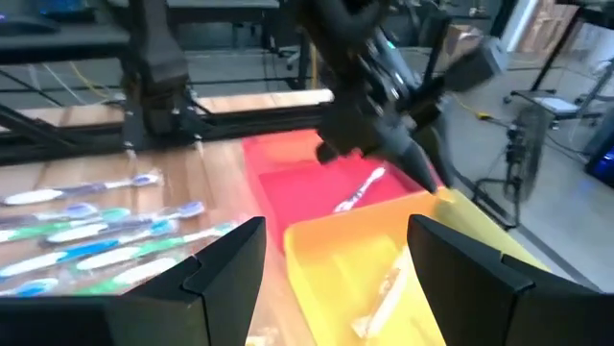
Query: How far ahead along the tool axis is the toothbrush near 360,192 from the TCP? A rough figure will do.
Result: 14 inches
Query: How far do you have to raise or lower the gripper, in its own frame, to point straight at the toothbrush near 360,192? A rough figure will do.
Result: 6 inches down
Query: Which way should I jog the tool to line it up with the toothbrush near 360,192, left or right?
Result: right
